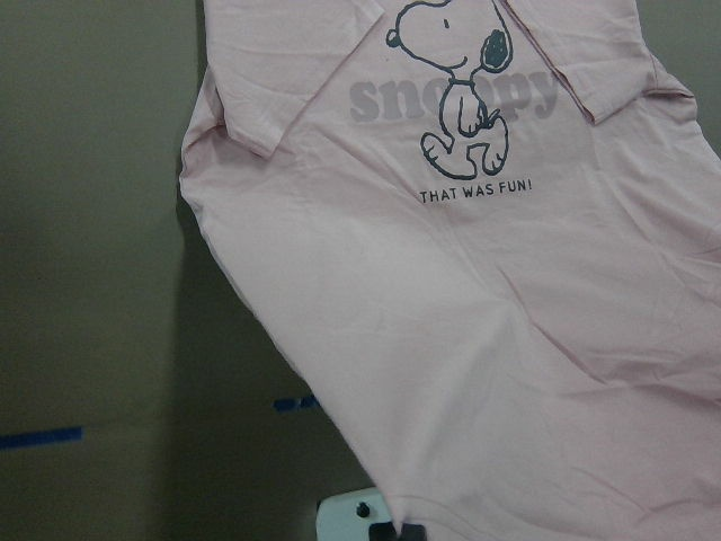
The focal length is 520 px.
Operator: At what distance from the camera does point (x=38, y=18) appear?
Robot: 39.7 cm
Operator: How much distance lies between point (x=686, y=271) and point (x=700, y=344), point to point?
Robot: 7.5 cm
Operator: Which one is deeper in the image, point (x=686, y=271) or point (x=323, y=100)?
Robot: point (x=686, y=271)
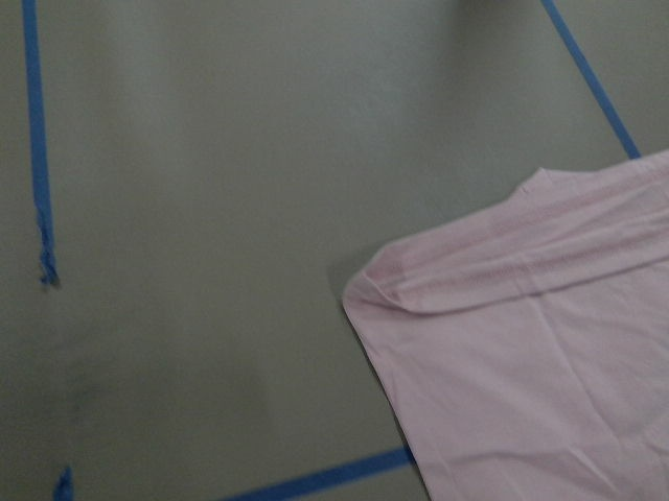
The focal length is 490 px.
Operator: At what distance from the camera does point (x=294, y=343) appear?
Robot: 28.1 cm
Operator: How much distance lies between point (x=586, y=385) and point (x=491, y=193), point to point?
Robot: 13.2 cm
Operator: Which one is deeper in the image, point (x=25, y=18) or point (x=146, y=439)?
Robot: point (x=25, y=18)
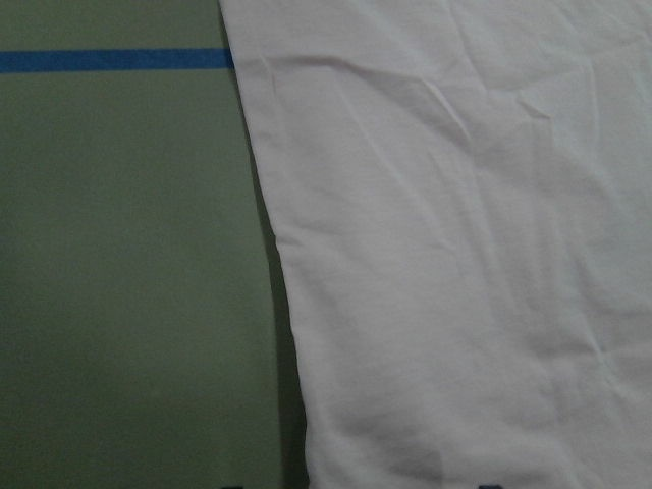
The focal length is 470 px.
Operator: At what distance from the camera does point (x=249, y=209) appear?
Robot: 19.1 cm
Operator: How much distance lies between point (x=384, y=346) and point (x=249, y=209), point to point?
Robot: 7.6 cm
